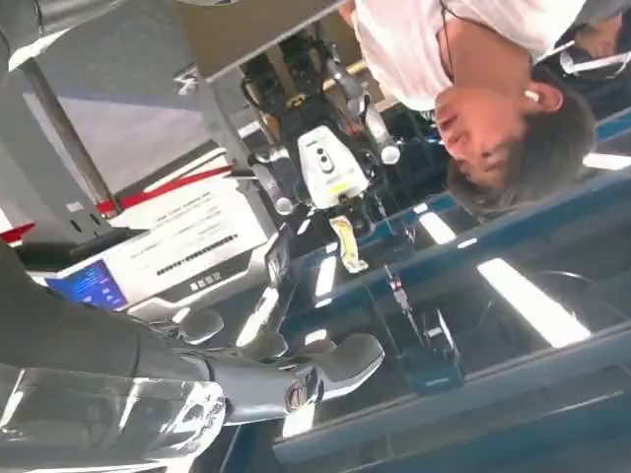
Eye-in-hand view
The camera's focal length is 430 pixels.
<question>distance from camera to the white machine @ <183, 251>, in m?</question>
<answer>6.846 m</answer>
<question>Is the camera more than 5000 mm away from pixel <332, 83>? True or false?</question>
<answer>false</answer>
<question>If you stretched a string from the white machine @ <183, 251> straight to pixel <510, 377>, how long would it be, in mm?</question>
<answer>5521 mm</answer>
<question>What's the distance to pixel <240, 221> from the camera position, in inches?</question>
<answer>270.0 in</answer>
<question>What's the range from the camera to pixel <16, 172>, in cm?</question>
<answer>117.2 cm</answer>
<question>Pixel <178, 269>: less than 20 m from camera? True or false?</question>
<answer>true</answer>
